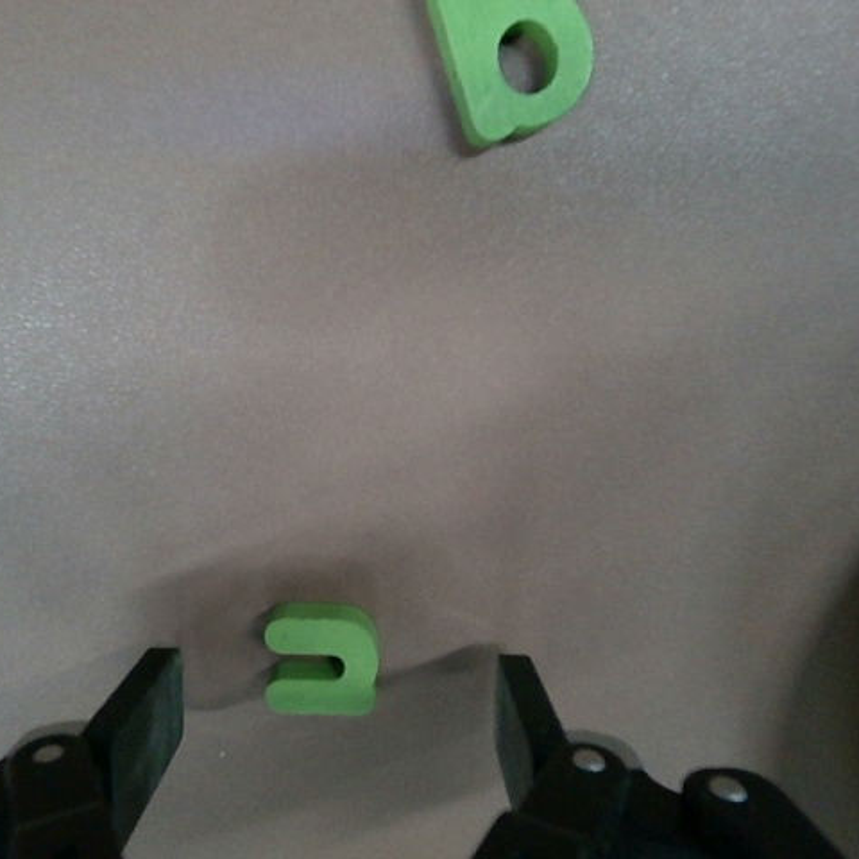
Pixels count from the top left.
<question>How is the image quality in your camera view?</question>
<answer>The image is a little soft and grainy, with dim, uneven lighting and soft shadows.</answer>
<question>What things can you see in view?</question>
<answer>Two green letter-shaped pieces, black gripper fingers, plain greyish surface</answer>
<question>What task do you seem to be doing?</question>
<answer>Probably picking up or placing a letter-shaped piece</answer>
<question>Horizontal and vertical move so the jaws point at the green letter at pixel [324, 657]?</question>
<answer>left: 0.2 cm, then up: 1.4 cm</answer>
